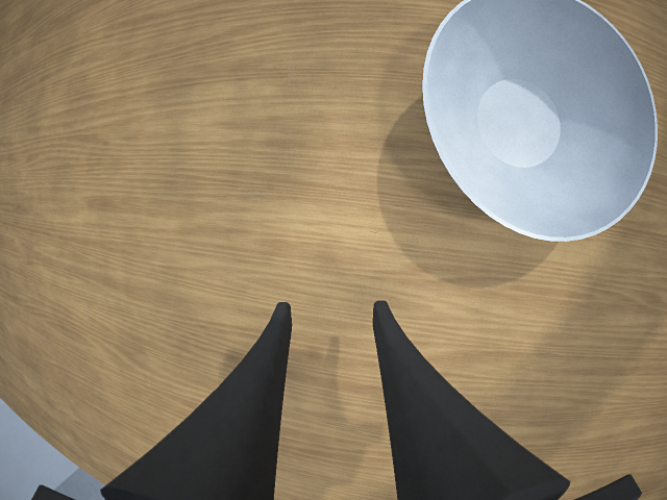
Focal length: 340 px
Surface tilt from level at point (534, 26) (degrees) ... 58
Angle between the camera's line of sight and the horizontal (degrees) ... 73
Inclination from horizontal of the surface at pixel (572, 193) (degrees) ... 55
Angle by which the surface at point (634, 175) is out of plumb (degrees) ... 16
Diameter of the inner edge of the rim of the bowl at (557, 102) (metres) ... 0.102
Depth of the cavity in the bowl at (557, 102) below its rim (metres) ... 0.046
